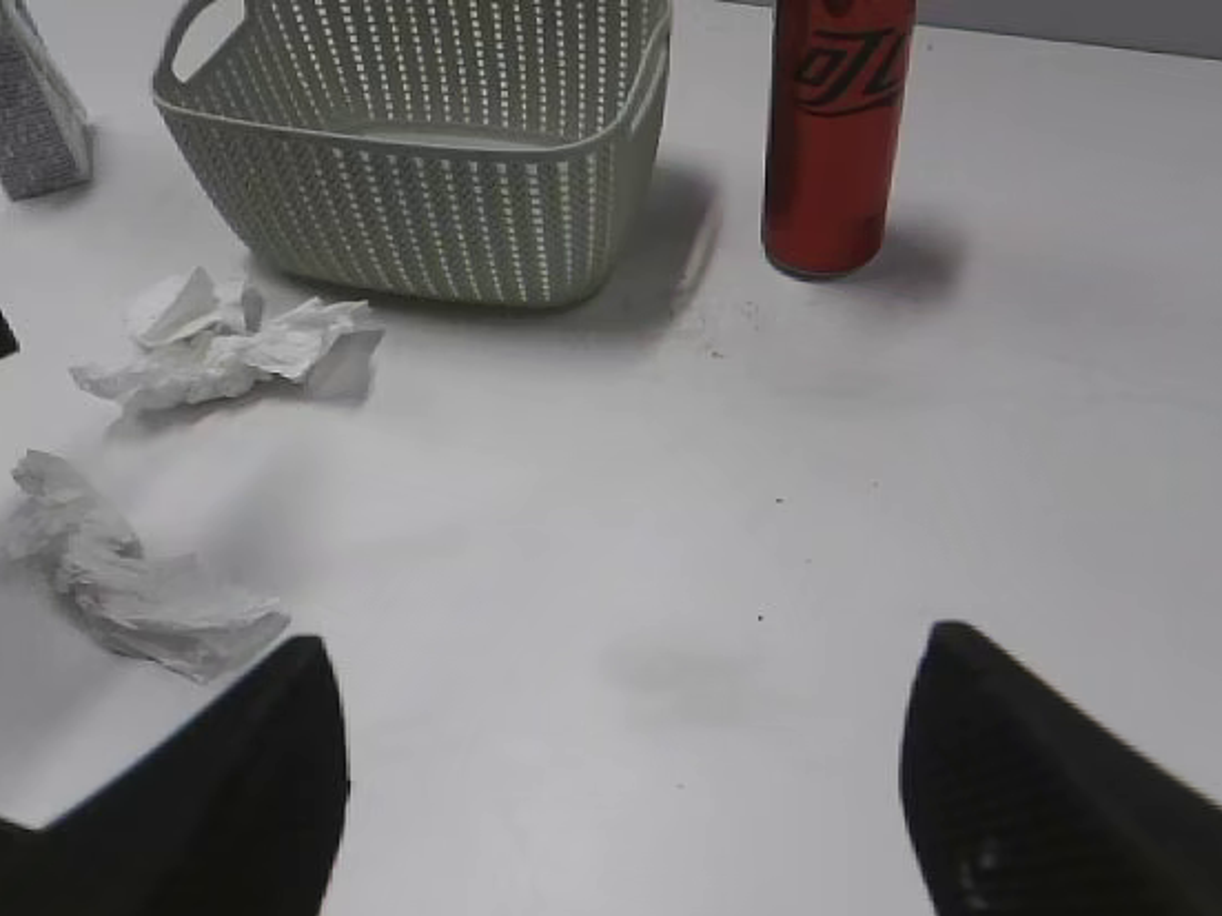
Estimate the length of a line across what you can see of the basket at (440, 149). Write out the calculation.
Real span ≈ 18.6 cm
Opposite edges: (185, 154), (653, 154)
Span in the image = 653 - 185 = 468 px
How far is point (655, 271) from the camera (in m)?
0.496
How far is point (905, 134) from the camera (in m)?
0.551
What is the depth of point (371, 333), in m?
0.469
